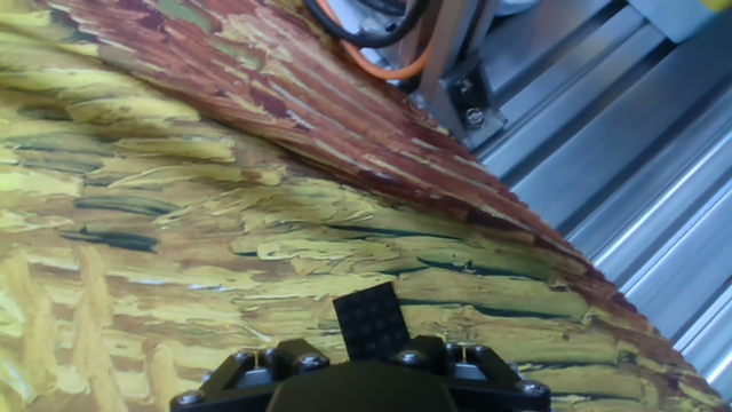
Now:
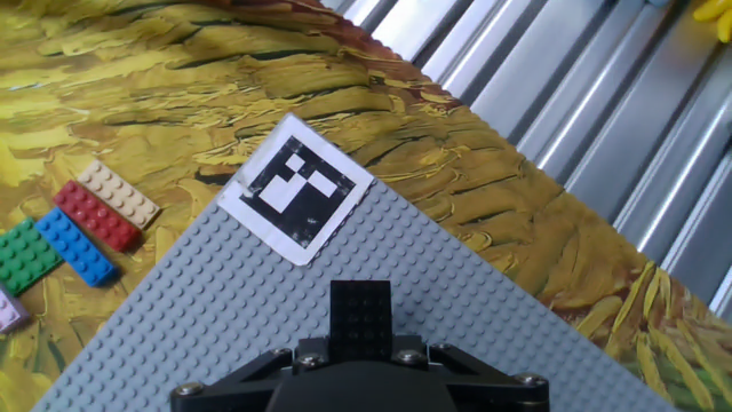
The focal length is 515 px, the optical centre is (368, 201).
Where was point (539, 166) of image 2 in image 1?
out of view
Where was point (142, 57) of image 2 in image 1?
[341, 279]
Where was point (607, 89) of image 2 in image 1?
out of view
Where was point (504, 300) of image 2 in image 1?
out of view
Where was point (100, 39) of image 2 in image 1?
[301, 247]
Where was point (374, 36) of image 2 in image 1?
[627, 297]
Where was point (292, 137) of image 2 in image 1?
out of view
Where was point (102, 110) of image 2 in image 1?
[287, 335]
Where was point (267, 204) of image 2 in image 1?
out of view
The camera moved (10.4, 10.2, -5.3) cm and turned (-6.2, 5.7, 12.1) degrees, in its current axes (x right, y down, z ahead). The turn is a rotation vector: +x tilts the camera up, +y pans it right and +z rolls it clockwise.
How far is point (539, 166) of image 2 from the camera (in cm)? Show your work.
In image 1: out of view, so can't triangulate
Depth ≈ 33.0 cm
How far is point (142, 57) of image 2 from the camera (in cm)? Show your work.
In image 1: (341, 279)
Lens distortion: small
Corrected for the turn = (341, 279) rotated by (6.2, -5.7, -12.1) degrees = (301, 233)
Parallax in y = 233 − 57 = 176 px
Pixels from centre = 233 − 201 = 32 px
Depth = (focal length × move down − pixels from centre × move ahead) ÷ parallax = (515 × 10.2 − 32 × (-5.3)) ÷ 176 = (5253 − (-169.6)) ÷ 176 = 5422.6 ÷ 176 = 30.8 cm
